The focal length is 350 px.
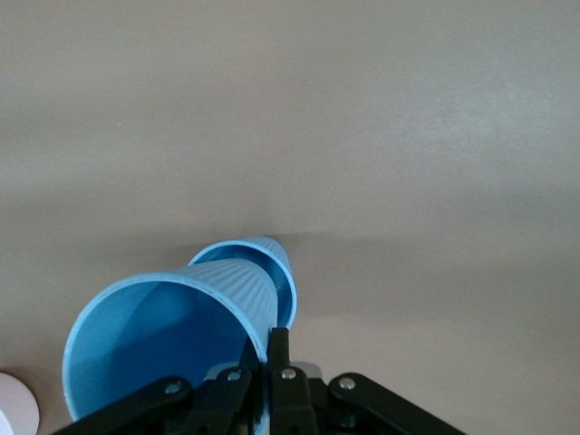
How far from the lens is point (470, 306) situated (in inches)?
13.54

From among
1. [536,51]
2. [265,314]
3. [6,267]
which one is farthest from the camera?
[6,267]

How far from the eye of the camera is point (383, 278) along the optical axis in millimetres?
347

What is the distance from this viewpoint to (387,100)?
0.326m

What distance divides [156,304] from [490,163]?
30.9cm

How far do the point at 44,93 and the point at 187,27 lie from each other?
0.523 ft

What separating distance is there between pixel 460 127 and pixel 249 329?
0.936 ft

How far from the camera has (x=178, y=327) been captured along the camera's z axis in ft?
0.700

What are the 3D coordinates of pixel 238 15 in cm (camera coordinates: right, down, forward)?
(-5.0, -19.0, 32.6)

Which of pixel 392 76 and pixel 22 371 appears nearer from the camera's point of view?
pixel 392 76

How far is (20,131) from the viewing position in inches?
13.97

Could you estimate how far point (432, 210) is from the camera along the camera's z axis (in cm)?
33.5

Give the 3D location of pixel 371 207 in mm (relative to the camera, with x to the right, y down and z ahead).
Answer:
(76, -11, 339)

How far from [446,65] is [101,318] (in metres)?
0.334

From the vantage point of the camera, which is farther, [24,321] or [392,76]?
[24,321]

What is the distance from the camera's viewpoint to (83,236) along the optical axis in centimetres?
36.3

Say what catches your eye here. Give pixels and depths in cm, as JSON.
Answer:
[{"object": "held cup", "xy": [173, 340], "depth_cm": 20.5}]

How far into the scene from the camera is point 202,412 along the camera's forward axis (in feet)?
0.301
